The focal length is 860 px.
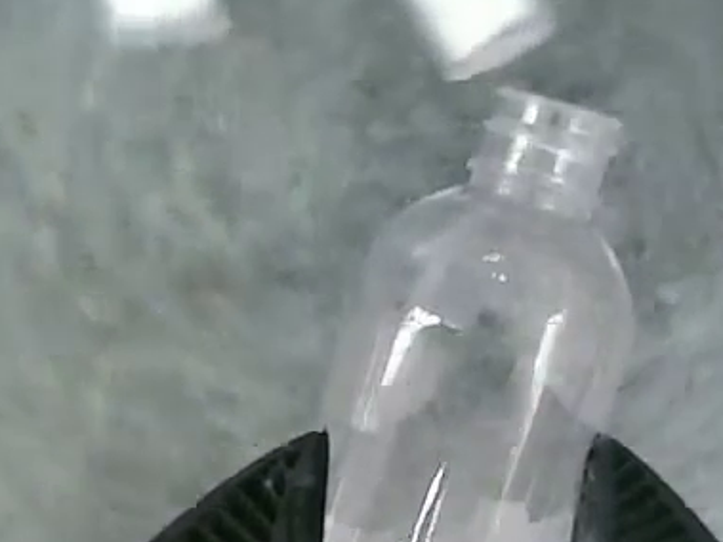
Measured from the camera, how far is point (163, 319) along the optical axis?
0.490ft

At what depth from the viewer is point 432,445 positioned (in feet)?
0.465

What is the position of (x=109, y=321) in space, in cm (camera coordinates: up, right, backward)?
(-0.9, -4.3, -15.0)

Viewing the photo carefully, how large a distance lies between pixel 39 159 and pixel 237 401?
0.167 feet

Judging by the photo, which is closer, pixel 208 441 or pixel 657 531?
pixel 657 531

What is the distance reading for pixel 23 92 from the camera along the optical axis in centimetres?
14.2

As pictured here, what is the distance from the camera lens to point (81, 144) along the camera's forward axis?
14.3 centimetres

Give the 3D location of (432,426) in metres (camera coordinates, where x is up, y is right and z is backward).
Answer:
(-0.026, 0.012, -0.141)

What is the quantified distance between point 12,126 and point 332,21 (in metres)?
0.053

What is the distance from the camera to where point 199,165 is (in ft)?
0.471

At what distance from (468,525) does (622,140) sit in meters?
0.070

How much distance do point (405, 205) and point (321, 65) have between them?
1.00 inches

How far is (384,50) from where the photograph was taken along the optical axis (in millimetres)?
139

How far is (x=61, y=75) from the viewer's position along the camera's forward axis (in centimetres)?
14.1

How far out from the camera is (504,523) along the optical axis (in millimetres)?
144

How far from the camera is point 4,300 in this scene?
0.149m

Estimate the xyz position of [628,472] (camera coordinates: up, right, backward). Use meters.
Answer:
(-0.029, 0.039, -0.122)

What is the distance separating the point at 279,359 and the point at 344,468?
22 mm

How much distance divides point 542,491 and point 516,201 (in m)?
0.050

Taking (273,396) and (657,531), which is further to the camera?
(273,396)
